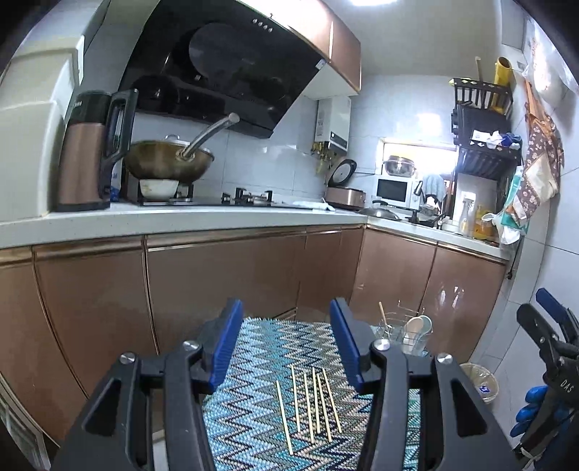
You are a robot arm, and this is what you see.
farthest of pixel column 455, row 295 and pixel column 148, row 121 - pixel column 455, row 295
depth of the blue zigzag mat @ column 260, row 362 - 0.488 m
pixel column 366, row 149 camera range - 1.724 m
